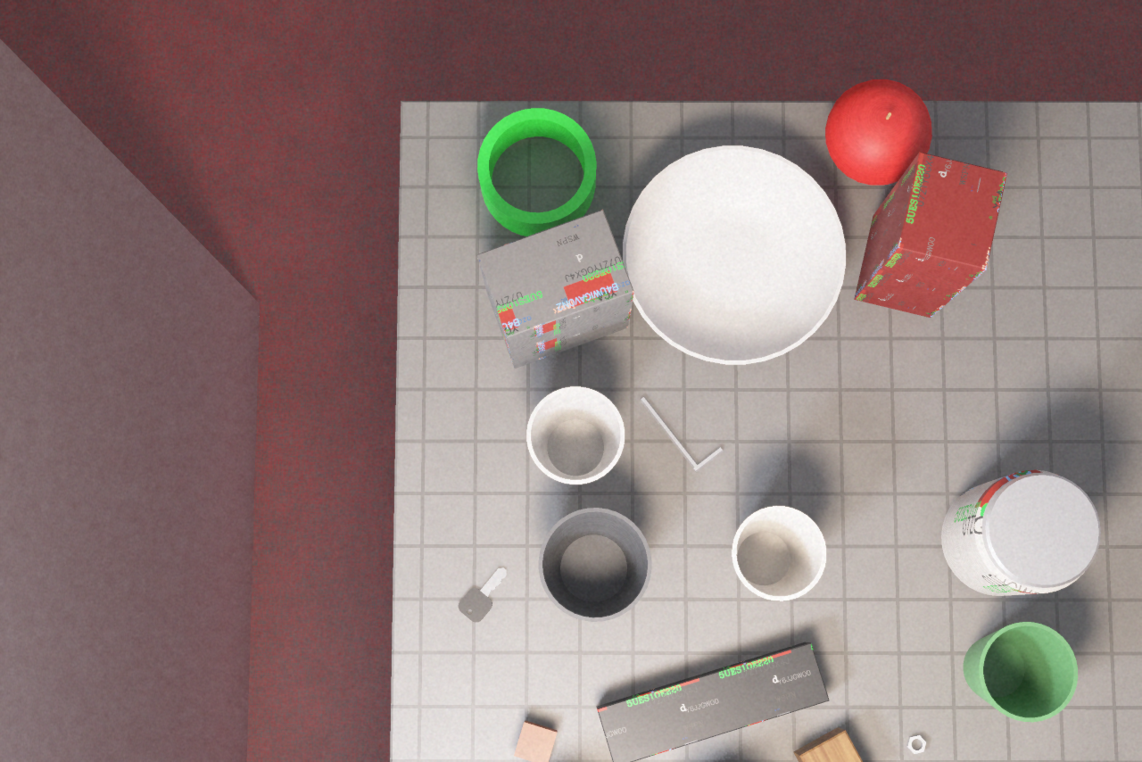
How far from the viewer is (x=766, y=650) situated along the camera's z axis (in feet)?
4.322

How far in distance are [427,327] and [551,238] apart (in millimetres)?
185

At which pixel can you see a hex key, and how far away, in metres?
[676,440], 1.337 metres

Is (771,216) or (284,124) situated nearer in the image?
(771,216)

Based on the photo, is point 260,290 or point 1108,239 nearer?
point 1108,239

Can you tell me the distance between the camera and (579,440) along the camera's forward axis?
133.7 cm

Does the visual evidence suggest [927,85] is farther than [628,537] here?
Yes

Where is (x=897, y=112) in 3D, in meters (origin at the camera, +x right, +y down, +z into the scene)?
(0.252, -0.207, 1.300)

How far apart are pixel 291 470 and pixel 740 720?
1137 mm

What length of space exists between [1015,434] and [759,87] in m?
1.116

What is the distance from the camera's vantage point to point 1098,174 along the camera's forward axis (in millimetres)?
1372

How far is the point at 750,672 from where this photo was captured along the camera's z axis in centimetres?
127.8

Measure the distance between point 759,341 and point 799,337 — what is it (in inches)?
1.44

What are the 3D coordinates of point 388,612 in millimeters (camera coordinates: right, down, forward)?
(-244, 310, 2254)

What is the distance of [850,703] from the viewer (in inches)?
51.63

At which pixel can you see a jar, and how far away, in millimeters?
(1021,534), 1193 millimeters

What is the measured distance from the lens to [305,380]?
90.51 inches

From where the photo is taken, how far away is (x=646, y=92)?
2356 millimetres

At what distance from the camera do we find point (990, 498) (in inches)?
47.77
